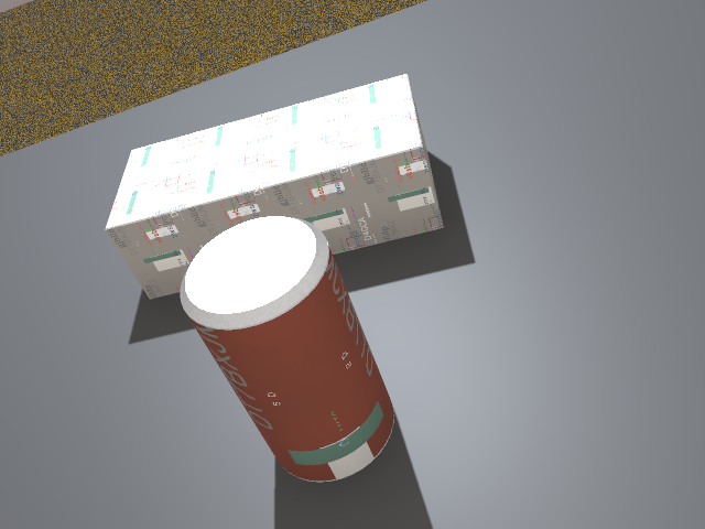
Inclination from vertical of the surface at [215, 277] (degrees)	90
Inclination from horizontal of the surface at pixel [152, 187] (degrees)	0
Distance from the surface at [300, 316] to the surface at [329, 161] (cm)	18.1
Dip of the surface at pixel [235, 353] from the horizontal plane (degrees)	90
